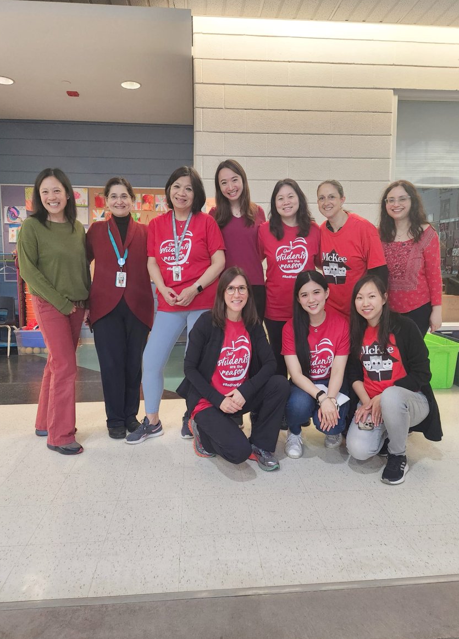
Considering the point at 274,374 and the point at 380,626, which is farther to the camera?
the point at 274,374

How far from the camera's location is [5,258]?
18.2 feet

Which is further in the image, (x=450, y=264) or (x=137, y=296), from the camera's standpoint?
(x=450, y=264)

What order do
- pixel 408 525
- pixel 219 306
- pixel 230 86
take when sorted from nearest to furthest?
1. pixel 408 525
2. pixel 219 306
3. pixel 230 86

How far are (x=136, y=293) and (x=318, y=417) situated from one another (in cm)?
122

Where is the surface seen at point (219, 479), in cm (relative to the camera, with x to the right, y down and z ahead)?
(-5, 78, 210)

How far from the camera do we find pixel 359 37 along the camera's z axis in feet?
12.3

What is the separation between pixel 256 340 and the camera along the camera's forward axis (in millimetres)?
2290

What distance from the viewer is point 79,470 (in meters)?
2.20

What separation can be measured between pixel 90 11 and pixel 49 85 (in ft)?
5.58

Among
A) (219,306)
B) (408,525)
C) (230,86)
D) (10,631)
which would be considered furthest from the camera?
(230,86)

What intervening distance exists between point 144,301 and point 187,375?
0.58 meters

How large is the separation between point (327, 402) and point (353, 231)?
939 millimetres

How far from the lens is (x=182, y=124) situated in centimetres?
578

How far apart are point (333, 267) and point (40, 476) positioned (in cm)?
188

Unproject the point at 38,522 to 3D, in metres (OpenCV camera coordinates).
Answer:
(-0.78, 0.83, 1.76)

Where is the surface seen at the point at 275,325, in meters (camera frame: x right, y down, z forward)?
(0.27, 0.03, 2.49)

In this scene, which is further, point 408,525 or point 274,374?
point 274,374

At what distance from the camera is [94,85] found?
14.6ft

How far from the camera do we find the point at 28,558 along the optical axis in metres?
1.55

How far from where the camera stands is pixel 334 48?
148 inches

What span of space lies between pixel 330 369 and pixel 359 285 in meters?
0.48

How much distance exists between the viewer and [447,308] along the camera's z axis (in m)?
4.30
